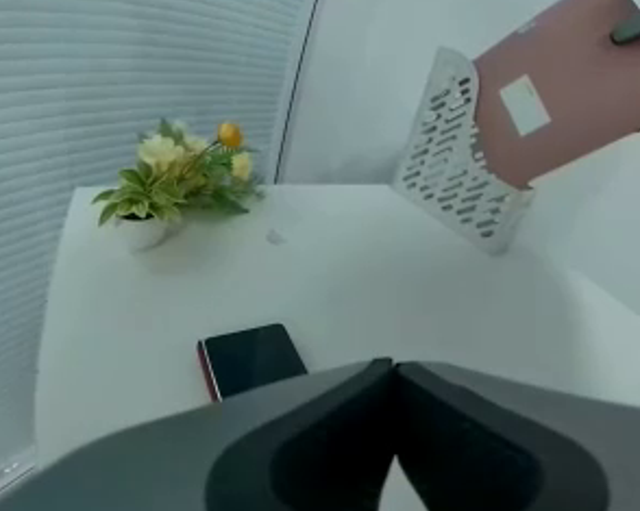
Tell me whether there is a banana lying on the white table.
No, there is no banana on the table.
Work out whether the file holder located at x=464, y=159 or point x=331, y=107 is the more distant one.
point x=331, y=107
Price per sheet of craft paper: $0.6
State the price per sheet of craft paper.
$0.6 per sheet
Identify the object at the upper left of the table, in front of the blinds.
It is a small potted plant with flowers.
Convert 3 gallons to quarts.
3 gallons is equal to 12 quarts.
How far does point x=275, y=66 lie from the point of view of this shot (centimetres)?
74.9
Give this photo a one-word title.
Tabletop
